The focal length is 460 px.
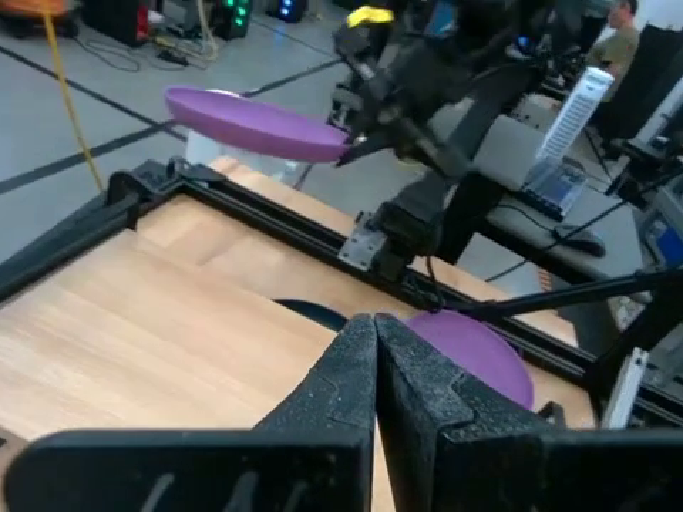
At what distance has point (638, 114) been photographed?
4.27m

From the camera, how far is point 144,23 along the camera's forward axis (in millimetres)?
3510

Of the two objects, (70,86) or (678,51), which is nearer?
(70,86)

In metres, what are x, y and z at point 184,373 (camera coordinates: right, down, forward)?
(-0.110, 0.082, 0.318)

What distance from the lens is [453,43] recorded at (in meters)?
0.41

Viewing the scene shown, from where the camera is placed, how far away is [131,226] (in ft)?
1.38

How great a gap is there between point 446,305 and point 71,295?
530 mm

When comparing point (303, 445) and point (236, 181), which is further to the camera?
point (236, 181)

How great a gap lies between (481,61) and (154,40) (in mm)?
3928

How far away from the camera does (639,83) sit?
4.19 meters

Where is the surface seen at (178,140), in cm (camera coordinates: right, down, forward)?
(-98.2, -69.7, 275.6)

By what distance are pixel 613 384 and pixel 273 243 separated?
21.82 inches

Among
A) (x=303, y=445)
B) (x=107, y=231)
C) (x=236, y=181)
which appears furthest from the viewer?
(x=236, y=181)

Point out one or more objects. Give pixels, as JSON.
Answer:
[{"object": "held plate", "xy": [255, 121]}]

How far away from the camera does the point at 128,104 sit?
2.84 metres

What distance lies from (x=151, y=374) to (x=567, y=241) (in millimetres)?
932

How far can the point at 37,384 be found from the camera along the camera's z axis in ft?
0.90

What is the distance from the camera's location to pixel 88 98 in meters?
2.76
